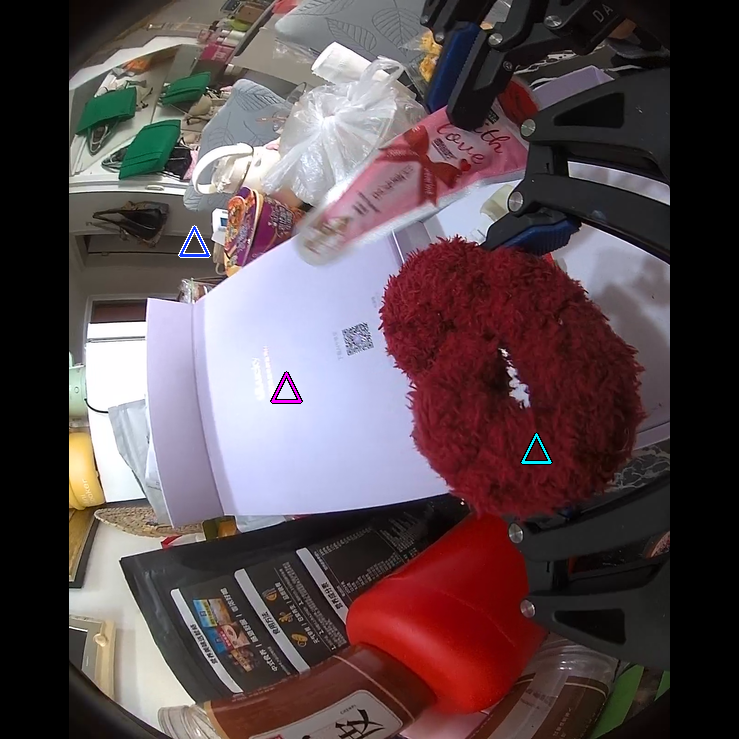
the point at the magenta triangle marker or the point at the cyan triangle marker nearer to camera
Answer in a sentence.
The closer one is the point at the cyan triangle marker.
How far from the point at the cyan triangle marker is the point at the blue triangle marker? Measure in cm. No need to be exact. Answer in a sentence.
My estimate is 304 centimetres.
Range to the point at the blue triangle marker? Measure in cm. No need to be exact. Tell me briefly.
Maybe 210 centimetres.
